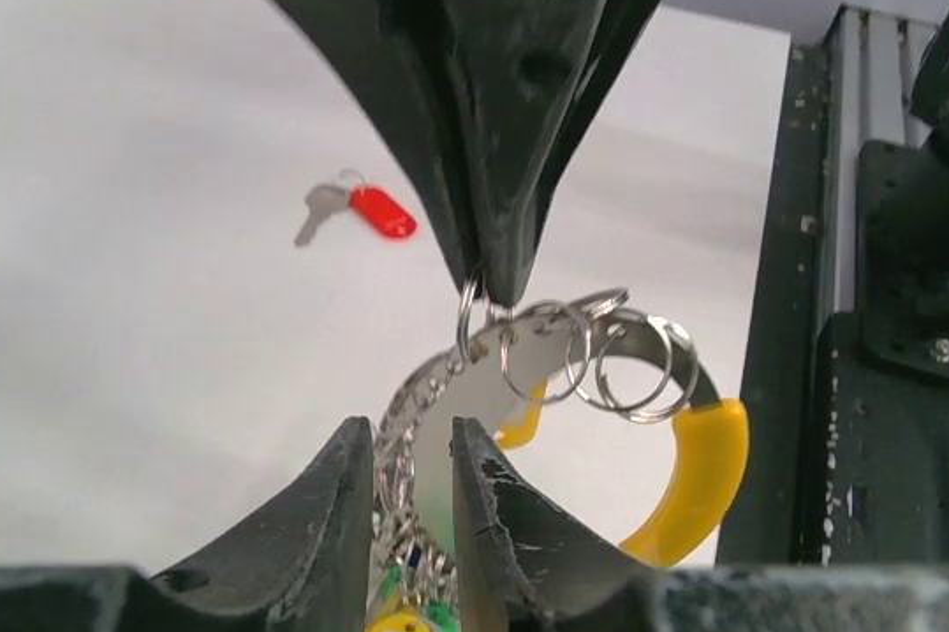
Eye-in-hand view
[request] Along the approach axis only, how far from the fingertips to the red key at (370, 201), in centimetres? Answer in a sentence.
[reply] Measured along the approach axis, the fingertips are short of the red key at (370, 201) by 25.5 centimetres.
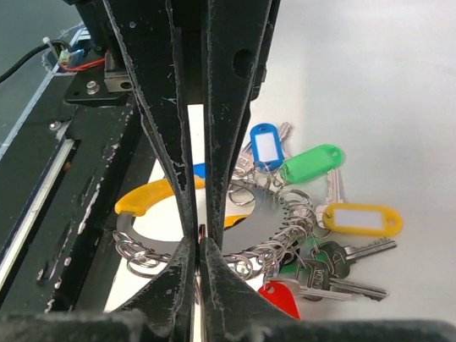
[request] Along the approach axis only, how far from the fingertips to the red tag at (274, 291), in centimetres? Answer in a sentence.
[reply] Measured along the approach axis, the fingertips are short of the red tag at (274, 291) by 0.8 centimetres.
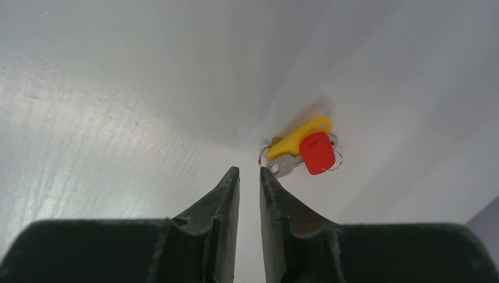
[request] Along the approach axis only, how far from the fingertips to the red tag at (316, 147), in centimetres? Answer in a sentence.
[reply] Measured along the approach axis, the fingertips are short of the red tag at (316, 147) by 2.4 centimetres.
